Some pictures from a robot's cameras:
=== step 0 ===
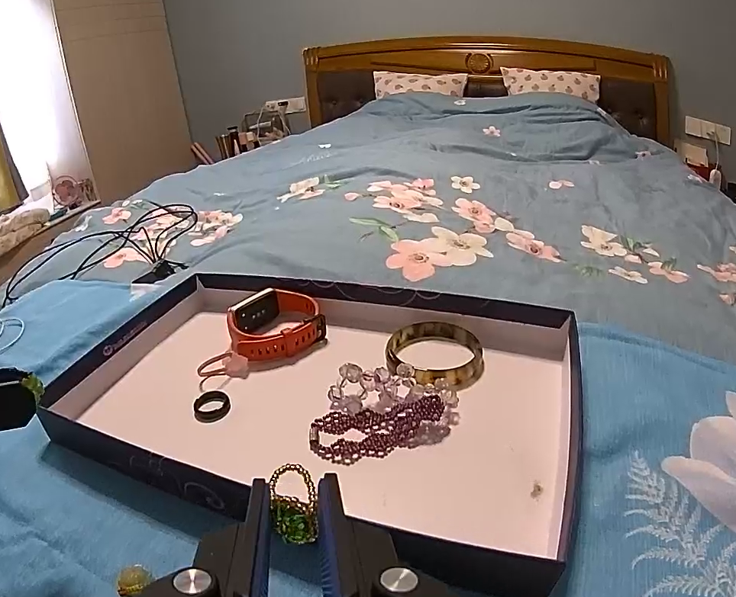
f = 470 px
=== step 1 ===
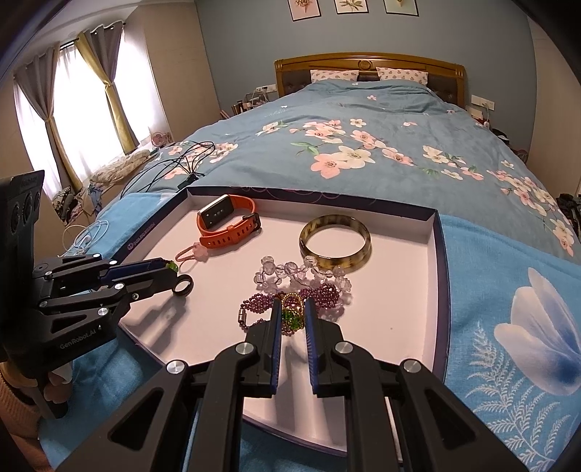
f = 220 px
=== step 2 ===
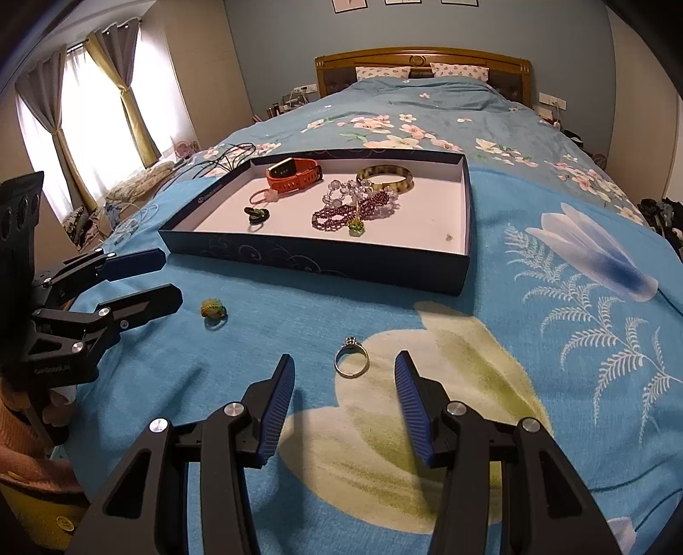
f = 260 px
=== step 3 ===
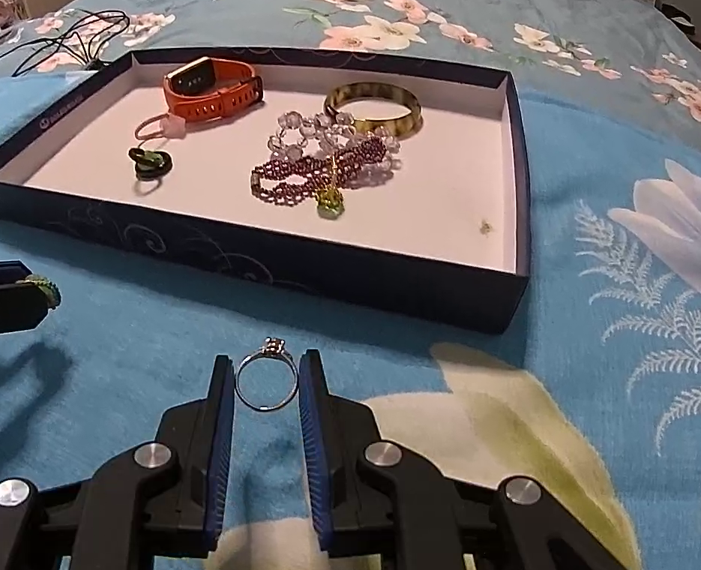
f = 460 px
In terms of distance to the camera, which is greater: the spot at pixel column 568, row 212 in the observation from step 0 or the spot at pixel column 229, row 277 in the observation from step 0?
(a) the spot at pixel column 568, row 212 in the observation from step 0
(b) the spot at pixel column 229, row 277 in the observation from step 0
a
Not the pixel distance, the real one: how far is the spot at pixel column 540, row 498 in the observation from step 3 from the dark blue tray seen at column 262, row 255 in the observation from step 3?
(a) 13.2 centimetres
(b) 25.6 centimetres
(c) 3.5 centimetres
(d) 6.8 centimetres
a
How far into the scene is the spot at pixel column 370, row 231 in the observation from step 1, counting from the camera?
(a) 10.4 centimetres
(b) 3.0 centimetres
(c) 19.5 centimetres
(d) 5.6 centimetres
c
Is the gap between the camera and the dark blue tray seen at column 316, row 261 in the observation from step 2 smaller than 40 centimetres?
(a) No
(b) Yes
b
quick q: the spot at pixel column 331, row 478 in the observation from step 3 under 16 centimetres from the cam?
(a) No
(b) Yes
b
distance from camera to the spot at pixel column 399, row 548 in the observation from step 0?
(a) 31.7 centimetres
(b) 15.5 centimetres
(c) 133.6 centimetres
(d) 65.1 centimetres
b
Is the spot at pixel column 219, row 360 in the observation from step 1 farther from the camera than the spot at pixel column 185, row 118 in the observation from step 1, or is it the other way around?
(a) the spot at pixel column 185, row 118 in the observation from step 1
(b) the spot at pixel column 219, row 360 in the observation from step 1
a
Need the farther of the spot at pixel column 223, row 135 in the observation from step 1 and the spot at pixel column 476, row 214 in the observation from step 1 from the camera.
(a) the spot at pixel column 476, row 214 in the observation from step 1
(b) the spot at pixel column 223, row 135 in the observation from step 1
b
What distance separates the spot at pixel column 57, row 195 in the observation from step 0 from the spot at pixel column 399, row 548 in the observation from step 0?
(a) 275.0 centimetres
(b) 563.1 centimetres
a
